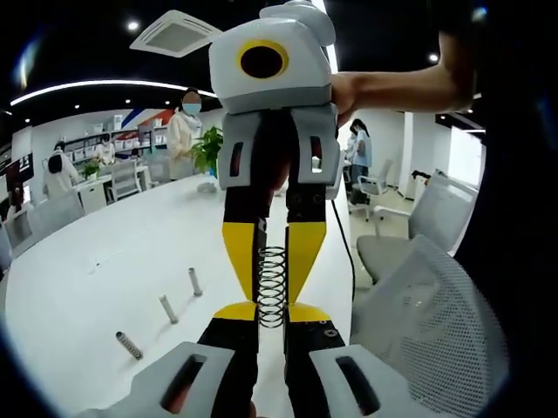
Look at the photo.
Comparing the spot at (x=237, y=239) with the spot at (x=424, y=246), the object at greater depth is the spot at (x=424, y=246).
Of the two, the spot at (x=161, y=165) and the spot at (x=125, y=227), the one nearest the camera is the spot at (x=125, y=227).
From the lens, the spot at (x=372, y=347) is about 19 cm away.
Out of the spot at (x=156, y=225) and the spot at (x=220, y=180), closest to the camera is the spot at (x=220, y=180).
